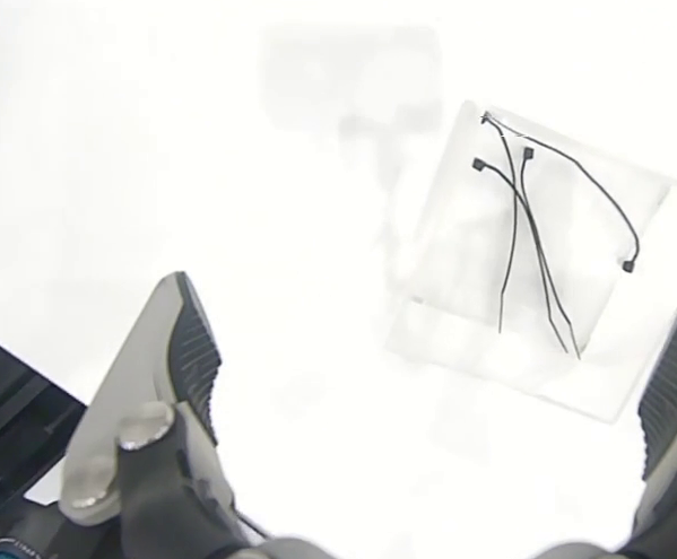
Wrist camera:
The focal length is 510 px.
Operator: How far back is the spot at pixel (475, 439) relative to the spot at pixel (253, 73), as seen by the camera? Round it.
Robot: about 5 cm
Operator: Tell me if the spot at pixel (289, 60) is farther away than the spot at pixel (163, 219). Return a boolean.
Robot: false
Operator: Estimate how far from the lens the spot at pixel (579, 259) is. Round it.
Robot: about 20 cm
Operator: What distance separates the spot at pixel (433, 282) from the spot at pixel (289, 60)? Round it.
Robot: about 11 cm
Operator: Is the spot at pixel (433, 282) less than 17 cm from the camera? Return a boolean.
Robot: false
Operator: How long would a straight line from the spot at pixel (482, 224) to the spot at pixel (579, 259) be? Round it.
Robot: about 4 cm
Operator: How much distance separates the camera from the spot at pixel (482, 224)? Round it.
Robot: about 20 cm
